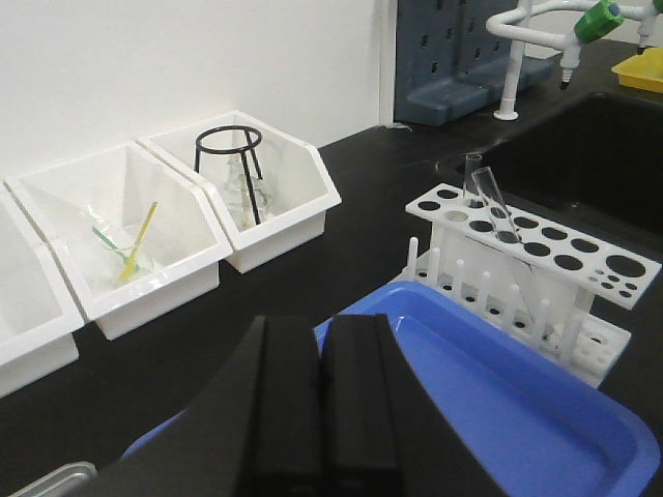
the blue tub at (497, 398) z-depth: 17.6 inches.
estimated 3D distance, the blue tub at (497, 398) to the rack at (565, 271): 4.9 inches.
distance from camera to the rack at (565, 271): 17.4 inches.
